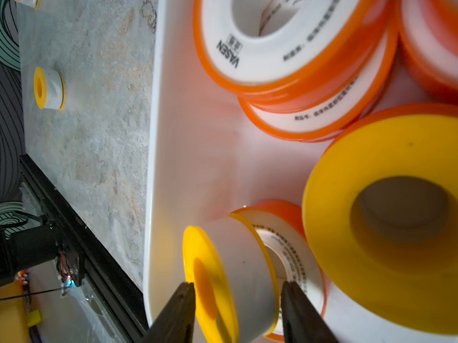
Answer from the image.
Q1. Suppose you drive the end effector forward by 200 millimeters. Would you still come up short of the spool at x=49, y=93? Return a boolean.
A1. True

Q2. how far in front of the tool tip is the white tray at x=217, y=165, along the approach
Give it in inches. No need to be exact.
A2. ~2 inches.

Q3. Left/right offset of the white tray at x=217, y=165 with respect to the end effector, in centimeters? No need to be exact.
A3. Left: 1 centimeter.

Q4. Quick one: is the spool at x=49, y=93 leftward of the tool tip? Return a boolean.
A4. True

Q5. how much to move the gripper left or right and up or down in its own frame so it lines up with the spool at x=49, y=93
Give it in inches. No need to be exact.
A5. Shift 11 inches left and 2 inches up.

